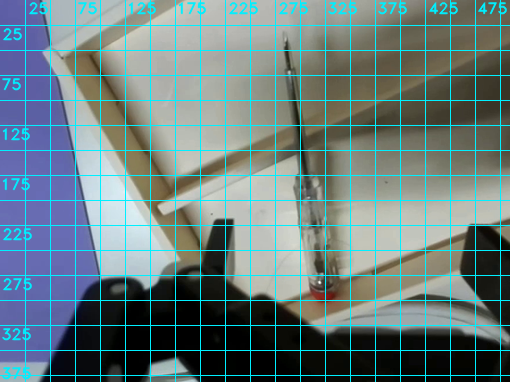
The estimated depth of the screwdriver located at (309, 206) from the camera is 201 millimeters.
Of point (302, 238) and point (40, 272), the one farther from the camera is point (40, 272).
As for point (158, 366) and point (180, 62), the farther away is point (158, 366).
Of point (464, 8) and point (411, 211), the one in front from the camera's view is point (464, 8).
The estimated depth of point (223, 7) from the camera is 199 millimeters.
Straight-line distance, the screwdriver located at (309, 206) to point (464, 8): 113 millimeters.
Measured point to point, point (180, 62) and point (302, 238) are 107 millimeters apart.
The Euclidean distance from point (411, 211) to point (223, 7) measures 139 millimeters.
